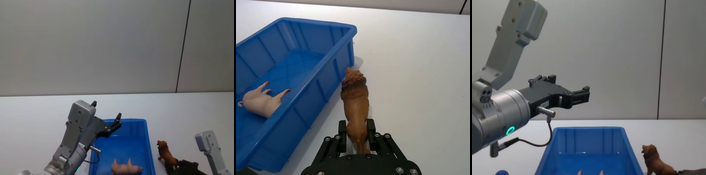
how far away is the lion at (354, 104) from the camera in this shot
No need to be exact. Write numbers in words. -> Sixteen centimetres
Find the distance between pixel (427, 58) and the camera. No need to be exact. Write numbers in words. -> Twenty-eight centimetres
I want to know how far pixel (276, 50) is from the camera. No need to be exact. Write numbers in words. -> Thirty centimetres
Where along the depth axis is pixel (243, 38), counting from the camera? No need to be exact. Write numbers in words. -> Forty-two centimetres
